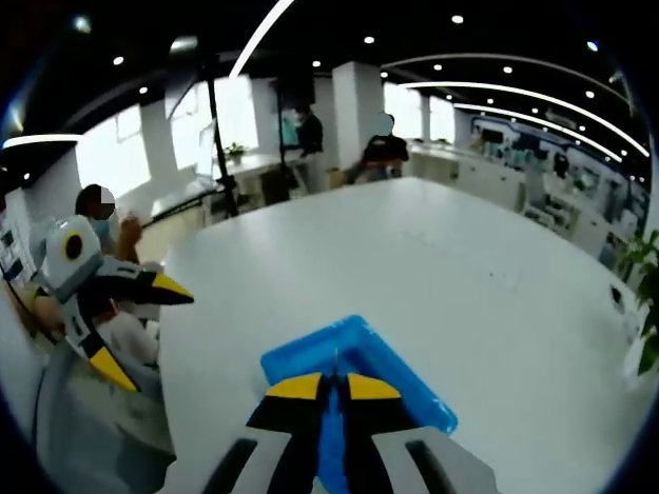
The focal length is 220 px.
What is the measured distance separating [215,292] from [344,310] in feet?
0.807

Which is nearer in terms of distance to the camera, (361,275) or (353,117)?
(361,275)

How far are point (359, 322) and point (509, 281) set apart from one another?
0.350 m

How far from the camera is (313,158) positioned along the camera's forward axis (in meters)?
2.144

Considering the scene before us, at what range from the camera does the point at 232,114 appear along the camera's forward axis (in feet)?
10.316

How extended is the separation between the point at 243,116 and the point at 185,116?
1.066m

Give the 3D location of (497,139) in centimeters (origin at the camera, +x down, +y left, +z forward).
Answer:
(-228.5, -336.8, 320.1)

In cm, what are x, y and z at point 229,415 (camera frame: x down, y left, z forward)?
(18.9, 11.6, 18.1)

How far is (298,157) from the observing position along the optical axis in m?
2.089

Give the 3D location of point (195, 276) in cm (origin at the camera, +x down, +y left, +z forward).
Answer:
(6.0, 29.7, 42.8)

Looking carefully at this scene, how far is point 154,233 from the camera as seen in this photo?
9.198 feet

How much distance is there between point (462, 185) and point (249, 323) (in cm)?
265.9

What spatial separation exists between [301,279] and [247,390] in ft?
0.730

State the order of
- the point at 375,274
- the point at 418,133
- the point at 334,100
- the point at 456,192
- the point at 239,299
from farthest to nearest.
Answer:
the point at 418,133 → the point at 334,100 → the point at 456,192 → the point at 375,274 → the point at 239,299

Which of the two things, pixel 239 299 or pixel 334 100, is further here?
pixel 334 100

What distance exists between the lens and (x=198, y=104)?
2770 mm

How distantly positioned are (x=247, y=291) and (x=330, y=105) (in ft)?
14.589

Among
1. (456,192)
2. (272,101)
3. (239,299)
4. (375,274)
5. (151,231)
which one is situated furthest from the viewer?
(151,231)

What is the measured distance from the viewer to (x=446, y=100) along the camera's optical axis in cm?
449.1

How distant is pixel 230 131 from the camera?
10.719 feet

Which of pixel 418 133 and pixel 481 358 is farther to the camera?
pixel 418 133

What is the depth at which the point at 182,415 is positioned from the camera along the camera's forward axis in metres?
0.168

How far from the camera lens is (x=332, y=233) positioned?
55.8cm
